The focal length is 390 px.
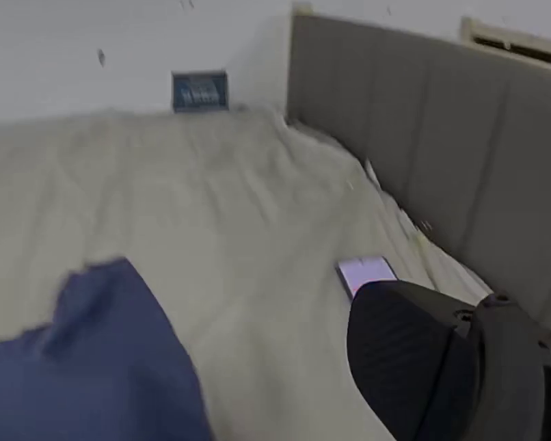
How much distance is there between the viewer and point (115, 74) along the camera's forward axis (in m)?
1.047

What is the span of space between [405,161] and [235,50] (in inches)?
28.97

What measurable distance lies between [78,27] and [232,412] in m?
1.077

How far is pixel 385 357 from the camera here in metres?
0.094

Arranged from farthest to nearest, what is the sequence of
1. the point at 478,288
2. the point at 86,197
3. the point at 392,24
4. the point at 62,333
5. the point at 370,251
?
the point at 392,24 > the point at 86,197 > the point at 370,251 > the point at 478,288 > the point at 62,333

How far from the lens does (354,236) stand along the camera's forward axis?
623 millimetres

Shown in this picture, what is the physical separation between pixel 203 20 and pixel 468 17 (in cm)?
113.4

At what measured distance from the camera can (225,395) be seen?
1.288 feet

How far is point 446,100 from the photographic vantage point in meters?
0.545

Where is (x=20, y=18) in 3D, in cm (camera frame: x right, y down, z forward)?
(-73.6, -56.6, 84.8)

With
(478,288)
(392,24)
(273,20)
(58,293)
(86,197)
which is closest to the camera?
(58,293)

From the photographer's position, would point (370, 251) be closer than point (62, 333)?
No

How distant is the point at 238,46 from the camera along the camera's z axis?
1.138 meters

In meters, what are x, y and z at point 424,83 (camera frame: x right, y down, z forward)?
(0.250, -0.200, 0.584)

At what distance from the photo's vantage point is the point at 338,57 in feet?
2.739

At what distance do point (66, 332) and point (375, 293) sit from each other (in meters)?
0.396

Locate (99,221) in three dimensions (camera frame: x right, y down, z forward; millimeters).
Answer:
(-286, 11, 601)

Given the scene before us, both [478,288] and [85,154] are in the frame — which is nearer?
[478,288]

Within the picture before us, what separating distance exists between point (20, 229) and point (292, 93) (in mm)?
831

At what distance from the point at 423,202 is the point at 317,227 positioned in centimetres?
17.8

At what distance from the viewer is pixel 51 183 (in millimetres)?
678

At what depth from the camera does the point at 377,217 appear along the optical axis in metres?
0.653
